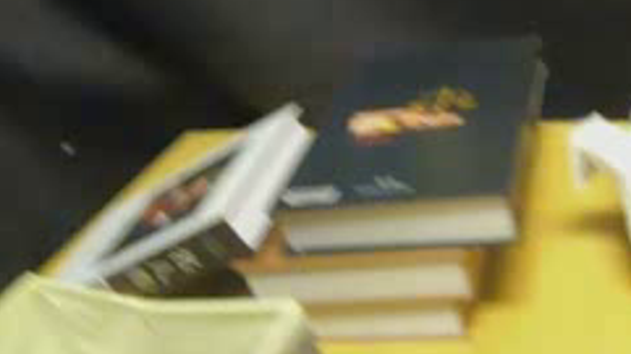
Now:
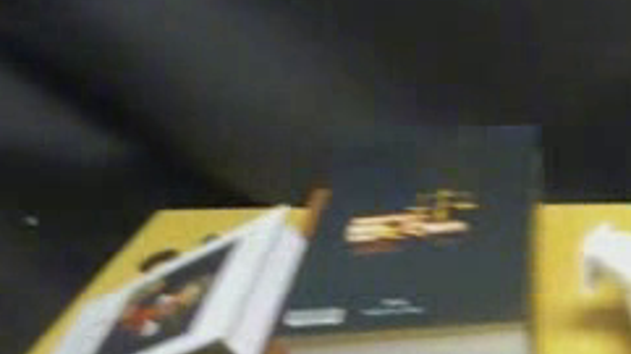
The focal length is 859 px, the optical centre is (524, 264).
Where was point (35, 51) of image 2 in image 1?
out of view
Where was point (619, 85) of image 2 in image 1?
[630, 13]
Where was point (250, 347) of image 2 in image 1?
[250, 228]
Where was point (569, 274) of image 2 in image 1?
[565, 174]
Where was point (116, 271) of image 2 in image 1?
[140, 184]
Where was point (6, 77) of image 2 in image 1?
[45, 10]
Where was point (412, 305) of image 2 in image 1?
[403, 184]
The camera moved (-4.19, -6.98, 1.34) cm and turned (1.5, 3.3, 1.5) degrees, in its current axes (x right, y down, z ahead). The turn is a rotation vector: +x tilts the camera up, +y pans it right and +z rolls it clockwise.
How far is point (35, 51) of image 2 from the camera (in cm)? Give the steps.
Match in image 1: out of view, so can't triangulate
Estimated depth ≈ 86.7 cm
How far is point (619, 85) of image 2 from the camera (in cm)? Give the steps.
Match in image 1: (630, 13)
Lens distortion: too large to triangulate
Estimated depth ≈ 84.1 cm
